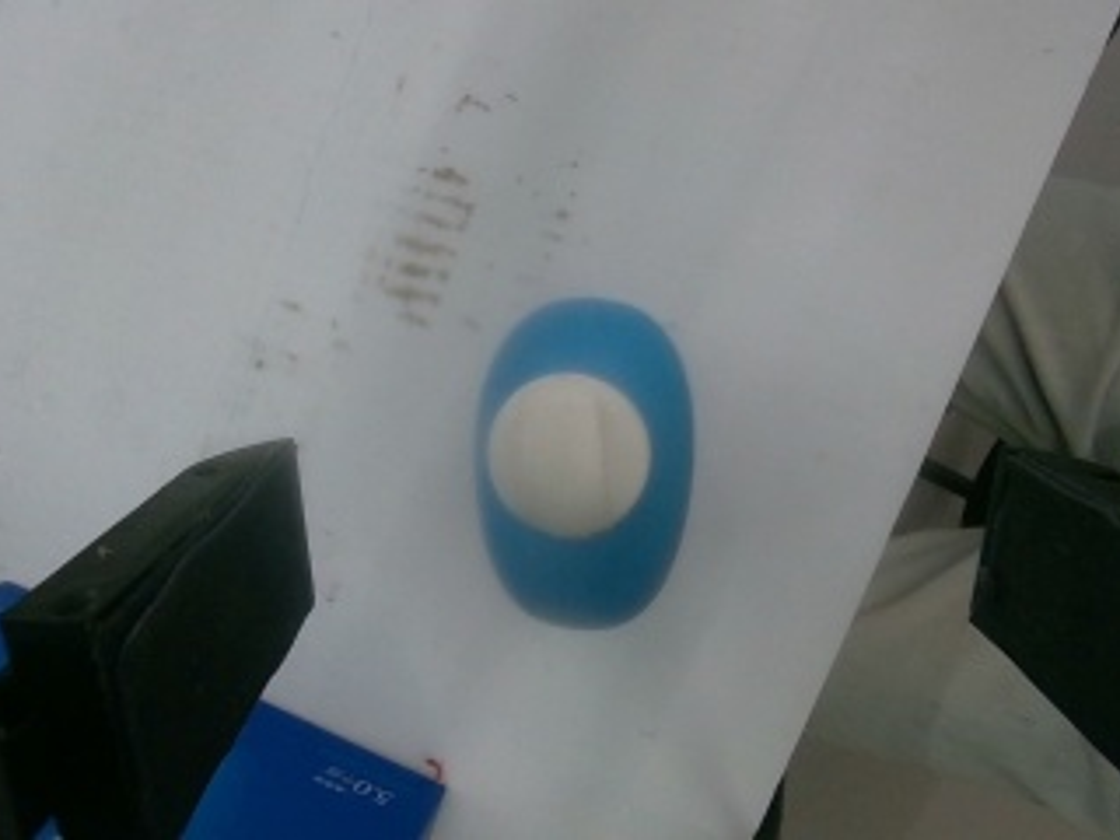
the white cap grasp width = 3.2 cm
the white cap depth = 15.0 cm
